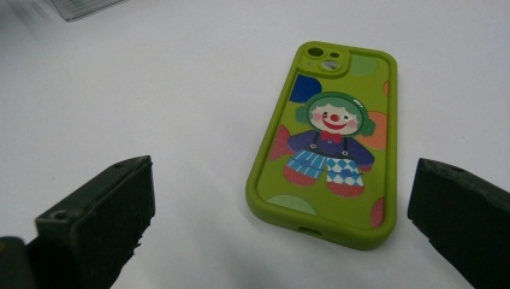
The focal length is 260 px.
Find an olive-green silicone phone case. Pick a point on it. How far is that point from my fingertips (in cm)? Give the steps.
Where the fingertips would meet: pixel (275, 159), depth ≈ 11.2 cm
Olive-green silicone phone case: pixel (321, 186), depth ≈ 13.7 cm
Ahead = object depth - fingertip depth = 13.7 - 11.2 = 2.5 cm
Right of the fingertips ≈ 2.6 cm
Down from the fingertips ≈ 1.5 cm
Distance = √(ahead² + right² + down²) = √(2.5² + 2.6² + 1.5²) = 3.9 cm
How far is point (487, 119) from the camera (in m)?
0.168
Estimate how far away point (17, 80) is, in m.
0.226
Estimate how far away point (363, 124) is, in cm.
16.0
